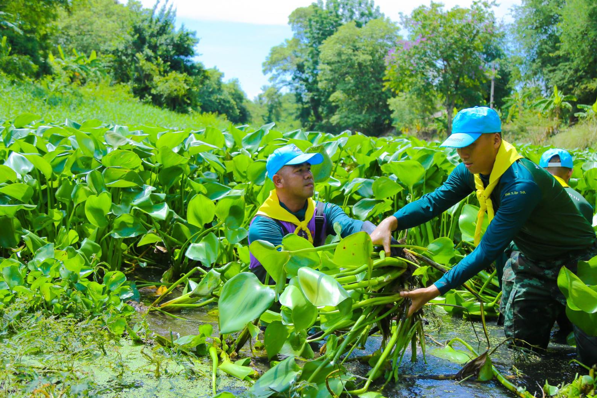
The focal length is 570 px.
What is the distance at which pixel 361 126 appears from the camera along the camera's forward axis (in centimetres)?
4927

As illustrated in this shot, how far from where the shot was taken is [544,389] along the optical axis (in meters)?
2.30

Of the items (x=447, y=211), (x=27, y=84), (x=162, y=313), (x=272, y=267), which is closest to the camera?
(x=272, y=267)

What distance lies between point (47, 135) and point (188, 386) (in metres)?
3.31

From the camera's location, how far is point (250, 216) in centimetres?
436

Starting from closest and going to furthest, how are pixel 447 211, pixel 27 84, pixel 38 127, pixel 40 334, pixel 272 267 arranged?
pixel 272 267
pixel 40 334
pixel 447 211
pixel 38 127
pixel 27 84

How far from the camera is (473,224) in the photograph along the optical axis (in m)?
3.65

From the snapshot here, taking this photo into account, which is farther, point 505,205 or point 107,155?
point 107,155

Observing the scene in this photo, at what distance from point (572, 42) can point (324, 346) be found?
95.4 ft

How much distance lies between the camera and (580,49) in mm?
26799

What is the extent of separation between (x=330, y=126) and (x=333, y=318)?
2124 inches

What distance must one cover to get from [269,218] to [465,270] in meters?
1.16

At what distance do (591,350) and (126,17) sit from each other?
61290 millimetres

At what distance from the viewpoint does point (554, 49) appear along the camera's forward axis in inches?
1259

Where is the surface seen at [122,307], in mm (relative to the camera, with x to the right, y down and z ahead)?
(-967, 595, 3152)

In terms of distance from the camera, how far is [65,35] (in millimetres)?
48079

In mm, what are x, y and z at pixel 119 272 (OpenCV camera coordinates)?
(-1032, 422, 3316)

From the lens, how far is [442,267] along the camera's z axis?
265 centimetres

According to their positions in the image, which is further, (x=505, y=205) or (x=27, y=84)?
(x=27, y=84)

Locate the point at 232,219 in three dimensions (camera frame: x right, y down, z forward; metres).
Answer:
(-0.42, 0.13, 3.69)

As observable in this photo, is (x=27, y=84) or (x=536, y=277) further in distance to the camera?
(x=27, y=84)

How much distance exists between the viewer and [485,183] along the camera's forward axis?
271cm

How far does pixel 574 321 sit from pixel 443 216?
7.58ft
